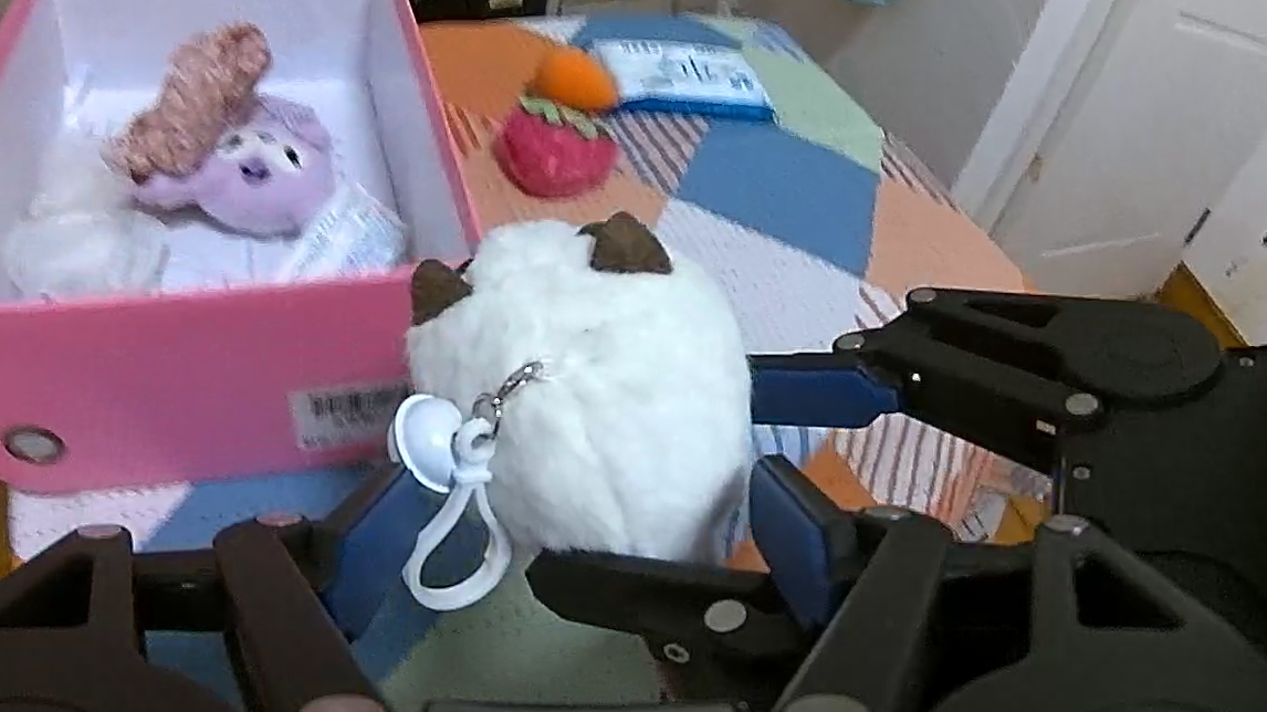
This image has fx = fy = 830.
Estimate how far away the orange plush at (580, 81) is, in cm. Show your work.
Real size ≈ 5.5 cm
Edges: (537, 65), (618, 95)
Apparent size = √((618 - 537)² + (95 - 65)²) = 86 px
Distance from the camera = focal length · real size / apparent size = 830 · 5.5 / 86 = 53.1 cm
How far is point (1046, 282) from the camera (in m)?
1.365
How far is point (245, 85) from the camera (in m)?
0.376
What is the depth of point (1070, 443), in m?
0.142
